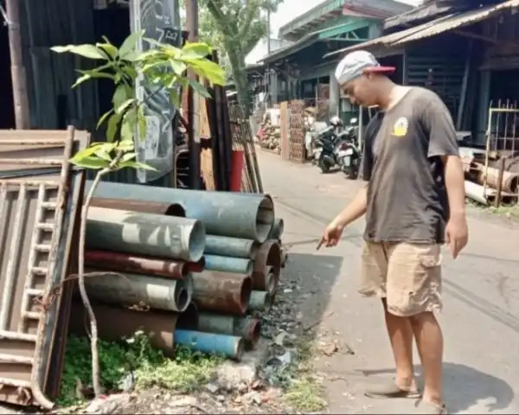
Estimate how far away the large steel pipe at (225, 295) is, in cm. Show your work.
Edge pixels: (192, 292), (251, 292)
Real size ~ 38.4 cm
Apparent size = 251 - 192 = 59 px
Focal length ~ 600 px
Distance = focal length * real size / apparent size = 600 * 38.4 / 59 = 390.5 cm
